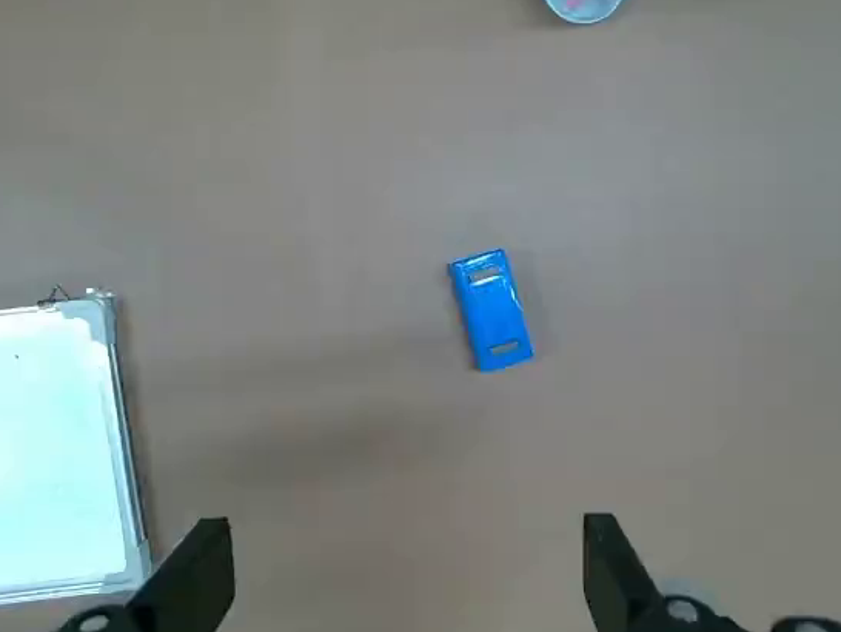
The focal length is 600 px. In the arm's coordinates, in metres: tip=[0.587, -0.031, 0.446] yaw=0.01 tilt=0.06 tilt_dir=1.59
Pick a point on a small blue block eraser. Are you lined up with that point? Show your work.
Small blue block eraser: pixel (482, 279)
Spot straight below the gripper: (439, 341)
Offset right in the picture ~ 0.042 m
Offset up in the picture ~ 0.061 m
Picture right, in the arm's axes = (cos(yaw), sin(yaw)) = (cos(0.01), sin(0.01)) = (1.000, 0.010)
Picture up, in the arm's axes = (-sin(yaw), cos(yaw)) = (-0.010, 1.000)
Move = offset right * picture right + offset up * picture up = 0.042 * (1.000, 0.010) + 0.061 * (-0.010, 1.000) = (0.041, 0.061) m
Goal = tip + move = (0.587, -0.031) + (0.041, 0.061) = (0.628, 0.030) m
Distance to move = sqrt(0.041**2 + 0.061**2) = 0.073 m
Lined up (within 0.02 m)? 0.073 >= 0.02, so no
